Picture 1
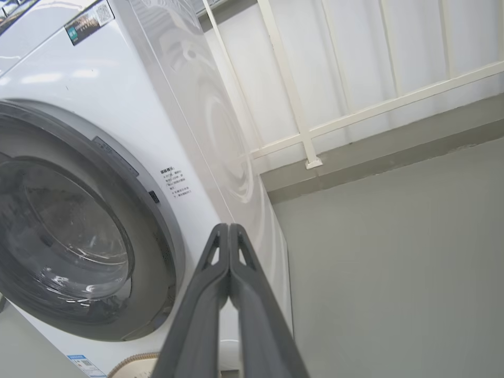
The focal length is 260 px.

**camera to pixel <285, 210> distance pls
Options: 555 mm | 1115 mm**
1115 mm

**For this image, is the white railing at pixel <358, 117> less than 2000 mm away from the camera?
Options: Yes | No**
Yes

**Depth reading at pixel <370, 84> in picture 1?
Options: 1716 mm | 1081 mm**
1081 mm

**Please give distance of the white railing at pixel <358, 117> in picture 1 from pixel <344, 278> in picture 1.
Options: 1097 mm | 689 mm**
689 mm

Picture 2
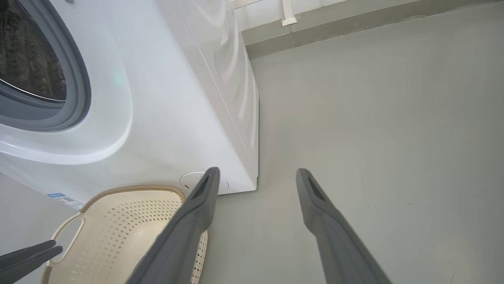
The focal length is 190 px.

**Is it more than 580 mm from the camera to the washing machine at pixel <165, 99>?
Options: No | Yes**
No

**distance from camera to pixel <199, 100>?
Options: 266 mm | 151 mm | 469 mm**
266 mm

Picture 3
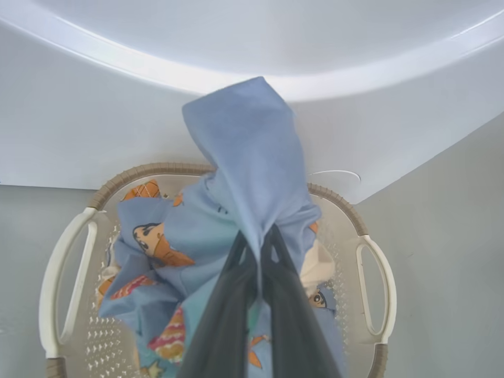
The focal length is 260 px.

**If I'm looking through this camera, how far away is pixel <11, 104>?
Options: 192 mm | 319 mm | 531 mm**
192 mm

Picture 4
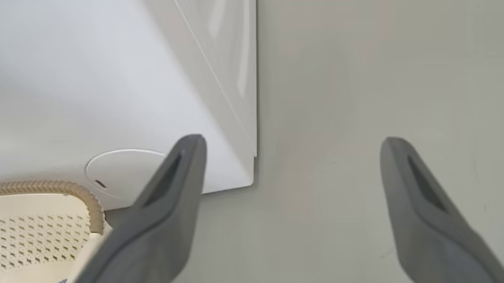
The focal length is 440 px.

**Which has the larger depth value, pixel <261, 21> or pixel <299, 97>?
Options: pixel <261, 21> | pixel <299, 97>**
pixel <261, 21>

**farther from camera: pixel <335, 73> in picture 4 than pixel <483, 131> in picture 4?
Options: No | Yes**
Yes

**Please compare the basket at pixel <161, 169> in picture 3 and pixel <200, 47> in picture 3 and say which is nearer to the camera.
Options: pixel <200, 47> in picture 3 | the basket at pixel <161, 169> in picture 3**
pixel <200, 47> in picture 3

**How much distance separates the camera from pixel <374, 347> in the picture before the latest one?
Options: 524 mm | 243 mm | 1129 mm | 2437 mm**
243 mm

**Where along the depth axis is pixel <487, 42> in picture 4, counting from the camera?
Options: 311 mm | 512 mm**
512 mm

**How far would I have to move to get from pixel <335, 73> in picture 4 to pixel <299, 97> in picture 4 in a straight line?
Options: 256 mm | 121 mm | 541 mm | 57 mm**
57 mm

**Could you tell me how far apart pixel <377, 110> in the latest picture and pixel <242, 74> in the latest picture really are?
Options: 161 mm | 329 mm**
161 mm

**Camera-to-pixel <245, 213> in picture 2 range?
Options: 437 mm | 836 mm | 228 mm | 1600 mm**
437 mm

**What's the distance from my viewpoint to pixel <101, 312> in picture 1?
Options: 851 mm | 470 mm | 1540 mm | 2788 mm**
470 mm

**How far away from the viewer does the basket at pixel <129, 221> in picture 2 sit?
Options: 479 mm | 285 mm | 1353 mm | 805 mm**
479 mm

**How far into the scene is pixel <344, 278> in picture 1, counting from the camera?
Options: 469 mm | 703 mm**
703 mm

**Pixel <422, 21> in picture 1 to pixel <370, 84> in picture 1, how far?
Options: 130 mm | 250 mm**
250 mm

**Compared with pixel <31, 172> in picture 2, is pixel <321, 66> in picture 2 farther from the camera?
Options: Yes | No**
Yes

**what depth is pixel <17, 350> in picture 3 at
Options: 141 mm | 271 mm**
271 mm

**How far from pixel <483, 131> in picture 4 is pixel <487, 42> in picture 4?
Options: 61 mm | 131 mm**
131 mm

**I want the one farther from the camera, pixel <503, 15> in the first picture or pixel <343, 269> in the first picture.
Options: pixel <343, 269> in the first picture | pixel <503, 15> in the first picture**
pixel <503, 15> in the first picture

